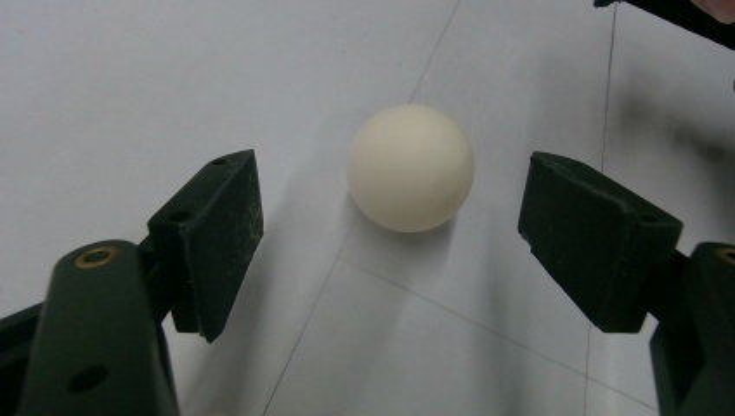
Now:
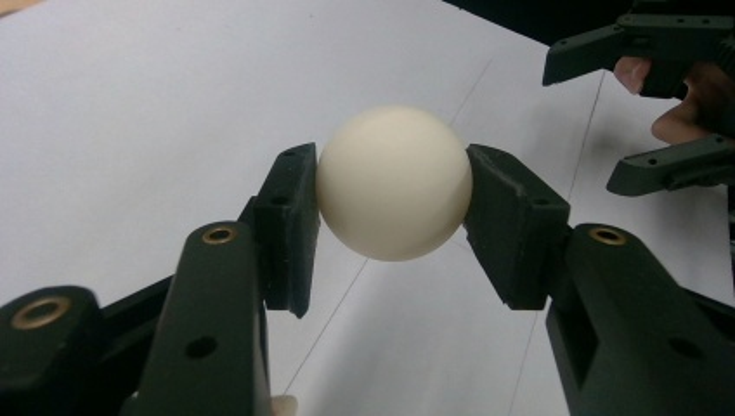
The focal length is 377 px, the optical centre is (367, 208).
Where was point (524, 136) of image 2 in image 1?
[527, 102]
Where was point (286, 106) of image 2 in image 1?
[122, 67]
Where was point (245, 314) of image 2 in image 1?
on the gripper
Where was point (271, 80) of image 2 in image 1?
[93, 17]
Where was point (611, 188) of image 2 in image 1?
moved
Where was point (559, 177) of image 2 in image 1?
hidden
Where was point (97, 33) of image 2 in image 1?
out of view
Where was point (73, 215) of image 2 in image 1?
out of view
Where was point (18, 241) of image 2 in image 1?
out of view
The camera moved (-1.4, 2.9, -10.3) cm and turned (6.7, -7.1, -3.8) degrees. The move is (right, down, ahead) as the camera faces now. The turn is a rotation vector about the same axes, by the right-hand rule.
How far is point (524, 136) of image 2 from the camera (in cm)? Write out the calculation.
In image 1: (527, 102)
Lens distortion: small
Without the rotation = (527, 102) rotated by (-6.7, 7.1, 3.8) degrees = (586, 156)
Disparity in x = 586 − 524 = 62 px
Pixels from centre = 586 − 367 = 219 px
Depth = (focal length × move right − pixels from centre × move ahead) ÷ disparity = (377 × (-1.4) − 219 × (-10.3)) ÷ 62 = (-527.8 − (-2255.7)) ÷ 62 = 1727.9 ÷ 62 = 27.9 cm
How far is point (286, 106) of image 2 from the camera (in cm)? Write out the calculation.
In image 1: (122, 67)
Lens distortion: small
Without the rotation = (122, 67) rotated by (-6.7, 7.1, 3.8) degrees = (198, 110)
Disparity in x = 198 − 286 = -88 px
Pixels from centre = 198 − 367 = -169 px
Depth = (focal length × move right − pixels from centre × move ahead) ÷ disparity = (377 × (-1.4) − (-169) × (-10.3)) ÷ (-88) = (-527.8 − 1740.7) ÷ (-88) = -2268.5 ÷ (-88) = 25.8 cm
